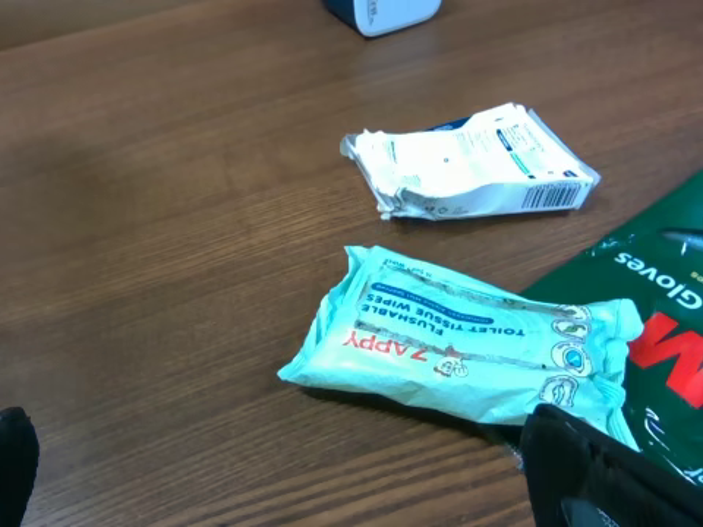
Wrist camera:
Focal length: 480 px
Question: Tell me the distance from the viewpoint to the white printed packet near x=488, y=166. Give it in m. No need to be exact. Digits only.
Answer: 0.26

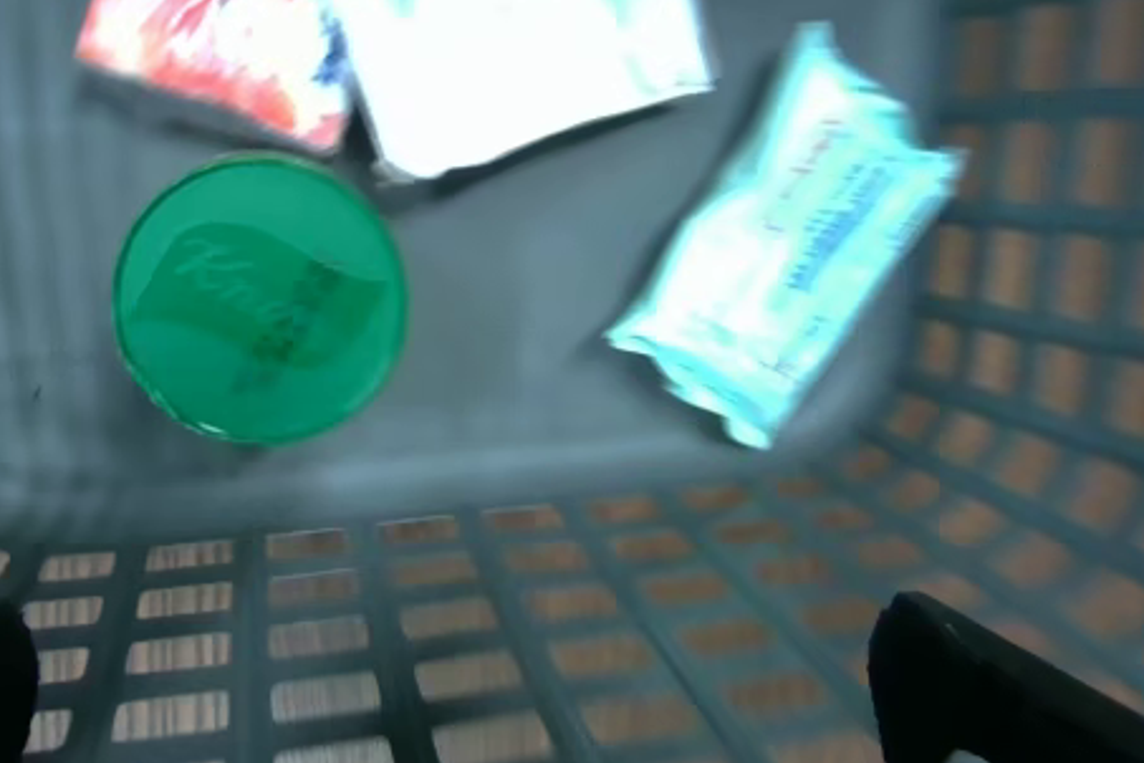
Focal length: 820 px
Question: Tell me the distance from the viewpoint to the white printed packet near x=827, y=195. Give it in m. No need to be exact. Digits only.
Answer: 0.27

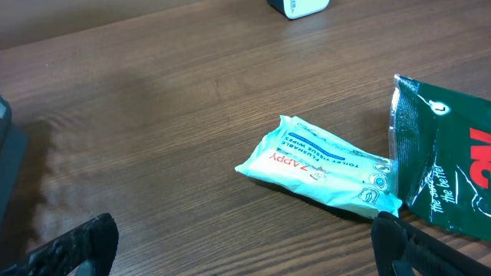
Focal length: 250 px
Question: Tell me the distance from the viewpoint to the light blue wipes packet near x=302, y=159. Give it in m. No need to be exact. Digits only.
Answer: 0.19

